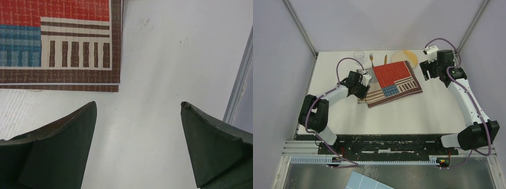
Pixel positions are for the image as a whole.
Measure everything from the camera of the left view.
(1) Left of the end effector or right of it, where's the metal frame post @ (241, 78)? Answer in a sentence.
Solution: In the photo, the metal frame post @ (241, 78) is found to the right of the gripper.
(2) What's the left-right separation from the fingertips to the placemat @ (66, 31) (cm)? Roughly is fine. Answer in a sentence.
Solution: To line the gripper up with the placemat @ (66, 31), it needs to move 15 centimeters to the left.
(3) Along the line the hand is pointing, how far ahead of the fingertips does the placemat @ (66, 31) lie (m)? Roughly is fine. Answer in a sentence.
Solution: Along the tool axis, the placemat @ (66, 31) sits beyond the tool tip by 0.23 meters.
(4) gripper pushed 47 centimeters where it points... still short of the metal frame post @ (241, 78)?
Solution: no
